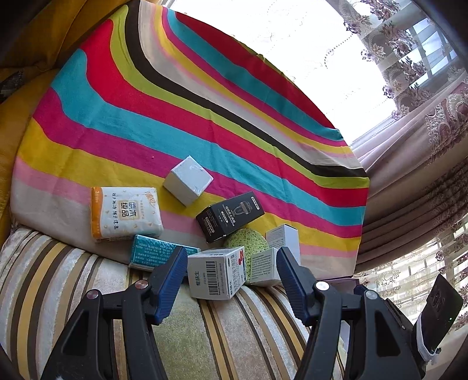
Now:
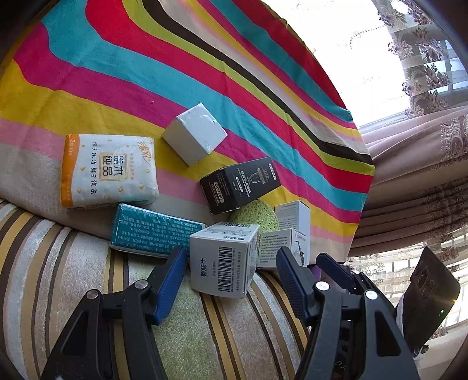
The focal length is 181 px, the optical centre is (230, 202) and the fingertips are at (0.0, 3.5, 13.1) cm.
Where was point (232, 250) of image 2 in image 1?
[215, 263]
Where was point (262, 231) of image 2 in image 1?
[252, 253]
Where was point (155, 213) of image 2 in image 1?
[161, 241]
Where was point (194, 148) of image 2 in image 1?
[187, 193]
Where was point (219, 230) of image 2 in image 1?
[210, 252]
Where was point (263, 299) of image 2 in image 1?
[255, 308]
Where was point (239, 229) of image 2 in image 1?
[224, 250]
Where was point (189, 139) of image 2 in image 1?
[183, 186]
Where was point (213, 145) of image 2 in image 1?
[201, 189]
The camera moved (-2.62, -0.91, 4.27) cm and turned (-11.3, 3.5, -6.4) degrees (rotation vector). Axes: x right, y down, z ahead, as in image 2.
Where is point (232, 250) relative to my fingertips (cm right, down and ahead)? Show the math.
Same point in image 1: (215, 263)
Lens distortion: small
Without the rotation = (215, 263) rotated by (11.3, -3.5, 6.4) degrees = (200, 223)
Shift in x = 200 - 232 = -32 px
Pixels from centre = 200 - 230 = -30 px
Depth = (focal length * move right - pixels from centre * move ahead) / shift = (181 * (-2.62) - (-30) * 4.27) / (-32) = (-474.22 - (-128.1)) / (-32) = -346.12 / (-32) = 10.8 cm
Right of the camera = (x - centre x) * depth / focal length = (232 - 230) * 10.8 / 181 = 0.1 cm
Down from the camera = (y - centre y) * depth / focal length = (250 - 202) * 10.8 / 181 = 2.9 cm
From the fingertips = (right, down, depth) - fingertips = (0.1, 2.9, 10.8) - (0.0, 3.5, 13.1) = (0.1, -0.6, -2.3) cm
Between the fingers? maybe
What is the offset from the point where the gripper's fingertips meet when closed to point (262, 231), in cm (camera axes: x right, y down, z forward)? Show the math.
Same point in image 1: (252, 253)
Lens distortion: small
Without the rotation = (252, 253) rotated by (11.3, -3.5, 6.4) degrees = (237, 217)
Shift in x = 237 - 262 = -25 px
Pixels from centre = 237 - 230 = 7 px
Depth = (focal length * move right - pixels from centre * move ahead) / shift = (181 * (-2.62) - 7 * 4.27) / (-25) = (-474.22 - 29.89) / (-25) = -504.11 / (-25) = 20.2 cm
Right of the camera = (x - centre x) * depth / focal length = (262 - 230) * 20.2 / 181 = 3.6 cm
Down from the camera = (y - centre y) * depth / focal length = (231 - 202) * 20.2 / 181 = 3.2 cm
From the fingertips = (right, down, depth) - fingertips = (3.6, 3.2, 20.2) - (0.0, 3.5, 13.1) = (3.6, -0.3, 7.1) cm
Between the fingers? no
